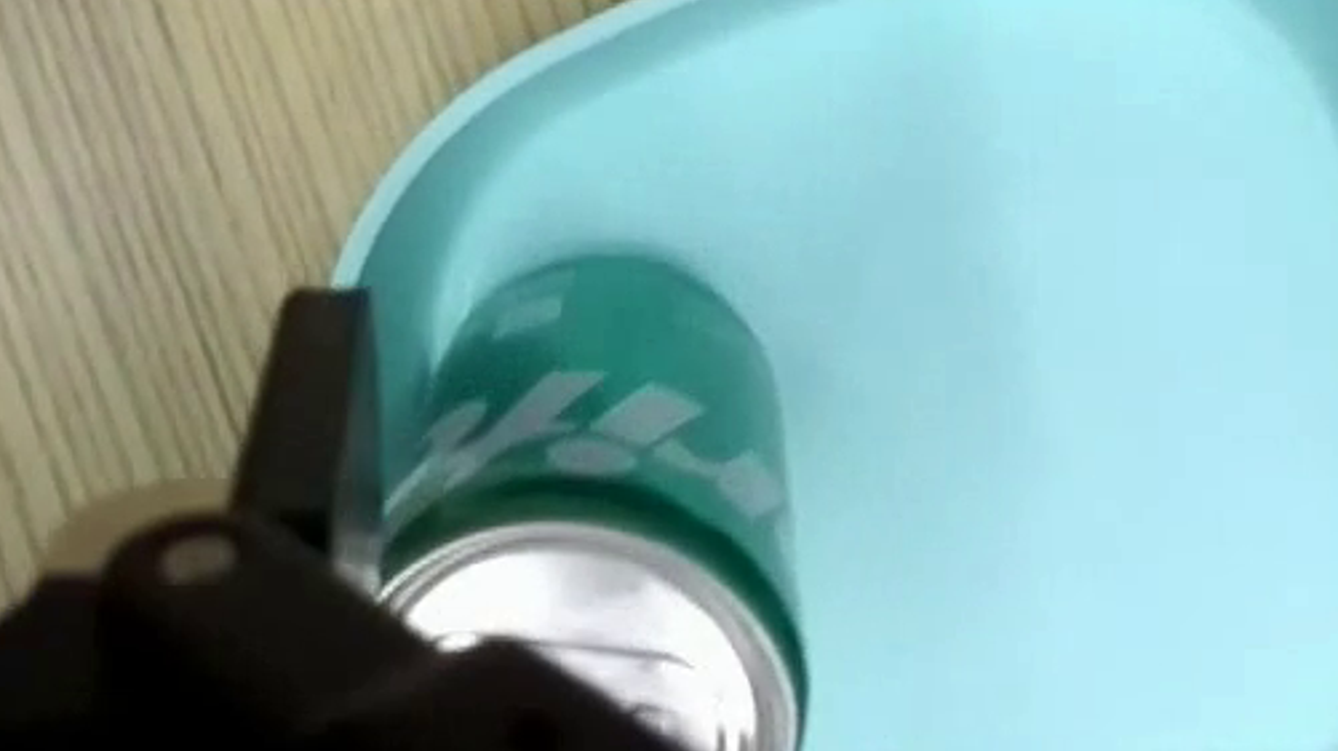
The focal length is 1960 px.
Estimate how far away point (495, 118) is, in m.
0.307
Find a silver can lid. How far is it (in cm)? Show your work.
Pixel: (594, 594)
Endpoints: (450, 546), (800, 712)
Span in the image = √((800 − 450)² + (712 − 546)²) = 387 px
Real span ≈ 4.3 cm
Depth = focal length × real span / span in the image = 1960 × 4.3 / 387 = 21.8 cm
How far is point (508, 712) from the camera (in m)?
0.095
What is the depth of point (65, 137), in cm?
31.6
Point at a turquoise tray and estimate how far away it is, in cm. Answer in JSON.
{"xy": [1058, 134], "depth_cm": 31.3}
